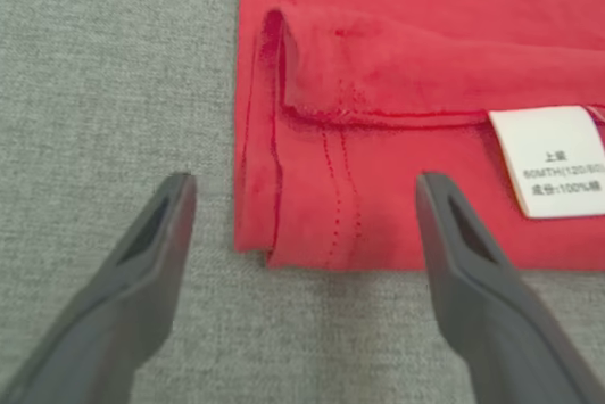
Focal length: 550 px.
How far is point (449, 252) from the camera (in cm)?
8.3
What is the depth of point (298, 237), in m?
0.115
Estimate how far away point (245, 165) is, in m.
0.126
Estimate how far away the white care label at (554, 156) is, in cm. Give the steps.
Actual size ≈ 2.9 cm
Opposite edges: (538, 108), (574, 215)
Size in pixels = √((574 - 538)² + (215 - 108)²) = 113 px
Depth = focal length · actual size / size in pixels = 550 · 2.9 / 113 = 14.1 cm
